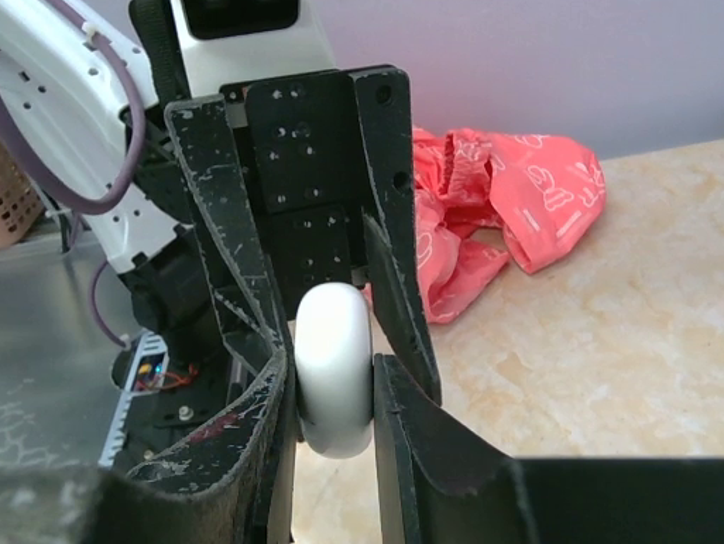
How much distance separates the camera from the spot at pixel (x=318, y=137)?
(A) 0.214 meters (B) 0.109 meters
(A) 0.214 meters
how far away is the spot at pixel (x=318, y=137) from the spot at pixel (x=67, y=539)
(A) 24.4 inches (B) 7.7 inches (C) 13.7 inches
(B) 7.7 inches
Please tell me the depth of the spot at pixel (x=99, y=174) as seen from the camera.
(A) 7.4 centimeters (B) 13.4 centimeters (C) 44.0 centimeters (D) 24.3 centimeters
(C) 44.0 centimeters
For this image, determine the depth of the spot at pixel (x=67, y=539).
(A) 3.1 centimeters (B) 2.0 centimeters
(A) 3.1 centimeters
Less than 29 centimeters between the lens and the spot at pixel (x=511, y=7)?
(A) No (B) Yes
(A) No
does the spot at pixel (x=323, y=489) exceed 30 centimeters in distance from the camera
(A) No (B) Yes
(B) Yes
